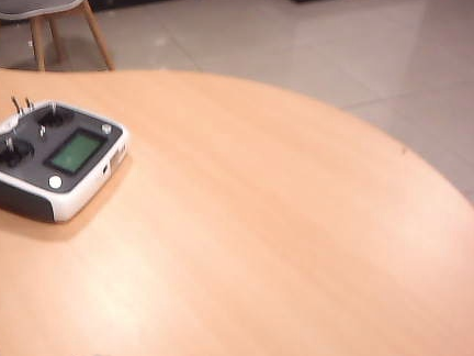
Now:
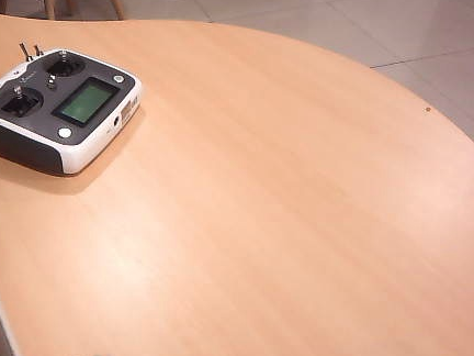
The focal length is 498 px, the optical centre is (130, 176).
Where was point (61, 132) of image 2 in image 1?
[52, 181]
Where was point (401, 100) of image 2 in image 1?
[376, 142]
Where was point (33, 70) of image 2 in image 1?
[24, 122]
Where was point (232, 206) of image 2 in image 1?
[218, 249]
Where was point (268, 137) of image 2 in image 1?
[251, 181]
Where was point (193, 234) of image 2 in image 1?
[182, 278]
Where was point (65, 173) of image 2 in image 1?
[56, 220]
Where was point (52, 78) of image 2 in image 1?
[42, 129]
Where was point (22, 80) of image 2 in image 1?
[13, 132]
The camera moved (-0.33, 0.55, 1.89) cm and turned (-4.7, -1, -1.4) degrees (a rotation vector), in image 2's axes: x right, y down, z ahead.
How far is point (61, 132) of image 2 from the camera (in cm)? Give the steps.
Same point in image 1: (52, 181)
Lens distortion: small
Without the rotation = (52, 181) rotated by (4.7, 1, 1.4) degrees = (61, 138)
Parallax in y = 138 − 132 = 6 px, too small to triangulate
Estimated depth ≈ 54.6 cm
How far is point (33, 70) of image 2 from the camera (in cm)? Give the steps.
Same point in image 1: (24, 122)
Lens distortion: small
Without the rotation = (24, 122) rotated by (4.7, 1, 1.4) degrees = (34, 78)
Parallax in y = 78 − 70 = 8 px, too small to triangulate
Estimated depth ≈ 61.6 cm
